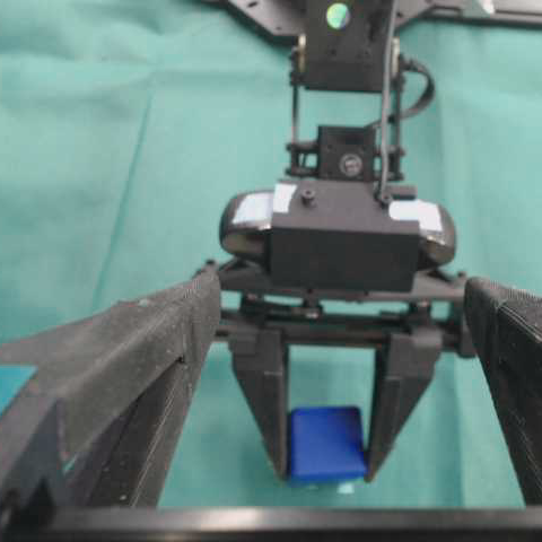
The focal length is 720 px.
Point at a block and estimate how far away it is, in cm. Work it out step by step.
Pixel: (325, 444)
Edges: (325, 406), (327, 483)
Apparent span = sqrt((327 - 325)^2 + (483 - 406)^2) = 77 px
Real span ≈ 4.2 cm
Distance from the camera = focal length * real span / apparent span = 720 * 4.2 / 77 = 39.3 cm
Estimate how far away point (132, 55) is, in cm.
61.4
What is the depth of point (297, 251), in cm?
27.9
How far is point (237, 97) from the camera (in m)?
0.594
